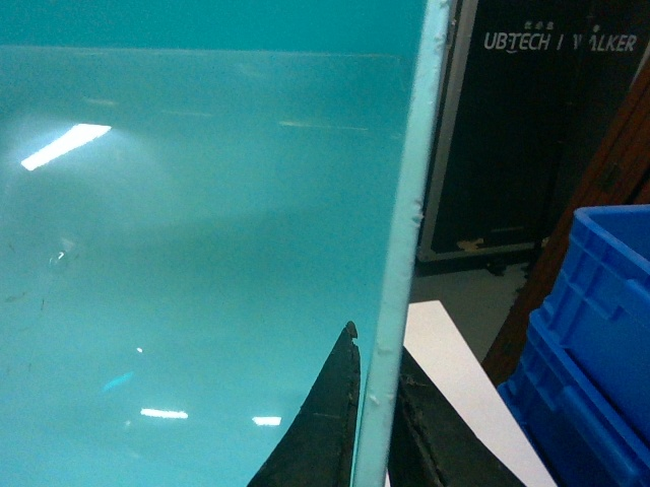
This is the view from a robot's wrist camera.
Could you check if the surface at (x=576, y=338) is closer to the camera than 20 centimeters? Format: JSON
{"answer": false}
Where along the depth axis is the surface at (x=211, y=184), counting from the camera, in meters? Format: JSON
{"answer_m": 0.176}
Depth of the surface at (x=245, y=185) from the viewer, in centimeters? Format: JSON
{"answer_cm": 17.3}
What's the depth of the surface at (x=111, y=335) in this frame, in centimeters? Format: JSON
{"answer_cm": 17.4}
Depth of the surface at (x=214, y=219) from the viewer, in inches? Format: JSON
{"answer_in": 6.9}
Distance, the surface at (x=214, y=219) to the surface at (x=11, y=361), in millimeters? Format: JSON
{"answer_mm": 107}
